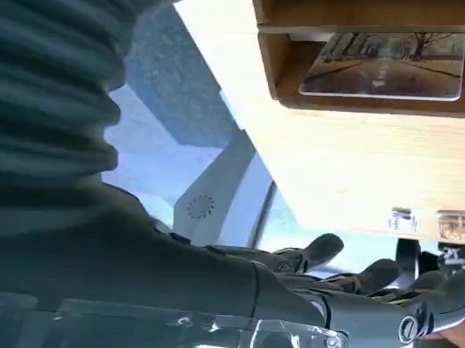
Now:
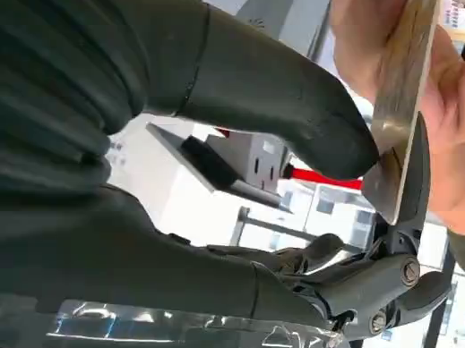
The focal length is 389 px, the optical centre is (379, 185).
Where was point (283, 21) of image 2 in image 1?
[232, 197]
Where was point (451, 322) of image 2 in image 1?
out of view
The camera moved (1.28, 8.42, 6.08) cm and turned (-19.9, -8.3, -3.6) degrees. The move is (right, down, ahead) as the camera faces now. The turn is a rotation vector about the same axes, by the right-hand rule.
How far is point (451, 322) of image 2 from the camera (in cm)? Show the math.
Match in image 1: out of view, so can't triangulate
Estimated depth ≈ 353.7 cm
